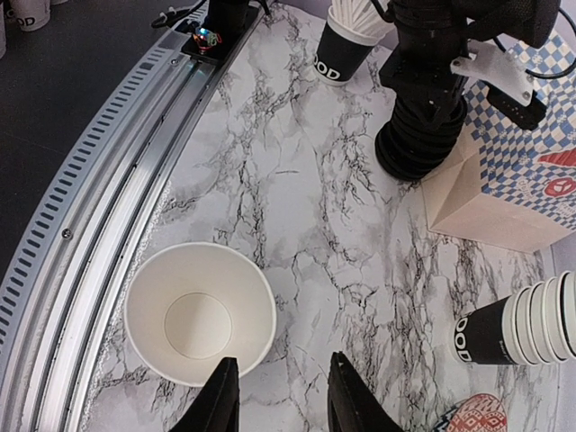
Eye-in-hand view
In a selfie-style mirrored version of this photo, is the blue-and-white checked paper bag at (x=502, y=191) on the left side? Yes.
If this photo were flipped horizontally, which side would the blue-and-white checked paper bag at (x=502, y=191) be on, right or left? Left.
